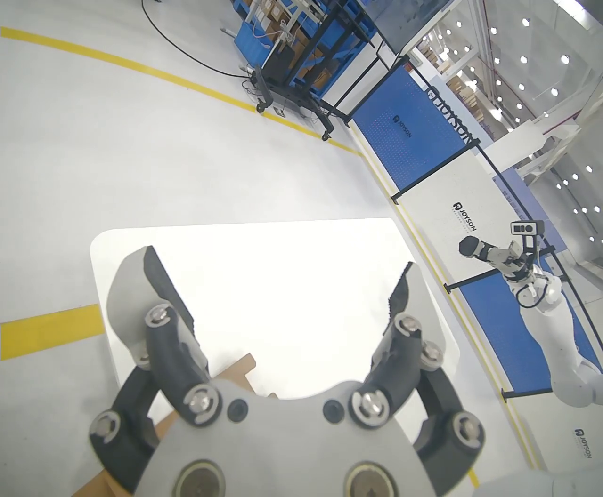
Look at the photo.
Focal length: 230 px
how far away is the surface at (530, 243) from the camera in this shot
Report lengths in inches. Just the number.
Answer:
20.6
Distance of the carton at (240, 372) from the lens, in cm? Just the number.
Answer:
27.8
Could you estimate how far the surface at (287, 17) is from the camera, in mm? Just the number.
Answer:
2194
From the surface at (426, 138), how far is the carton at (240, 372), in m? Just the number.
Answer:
3.617
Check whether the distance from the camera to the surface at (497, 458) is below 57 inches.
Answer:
nope
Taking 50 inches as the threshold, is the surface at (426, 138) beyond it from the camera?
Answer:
yep
